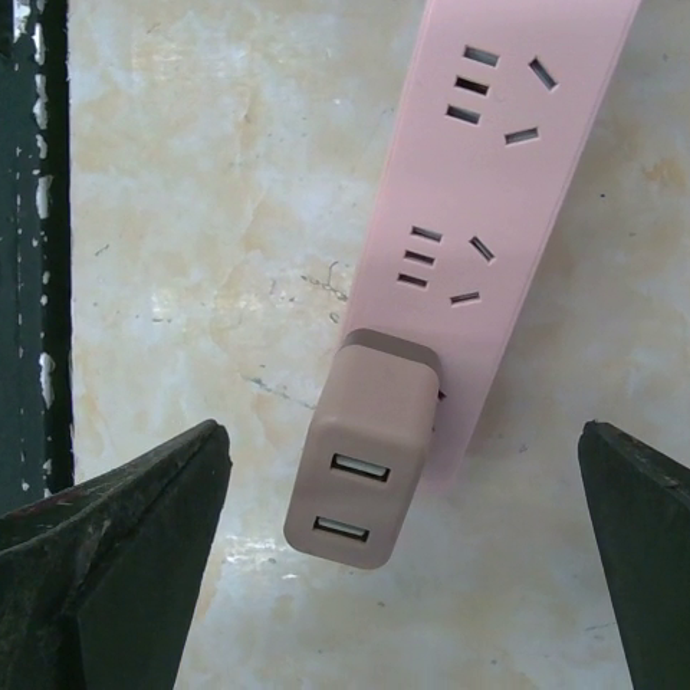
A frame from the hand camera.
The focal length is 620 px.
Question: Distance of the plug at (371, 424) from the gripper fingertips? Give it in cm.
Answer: About 1.6 cm.

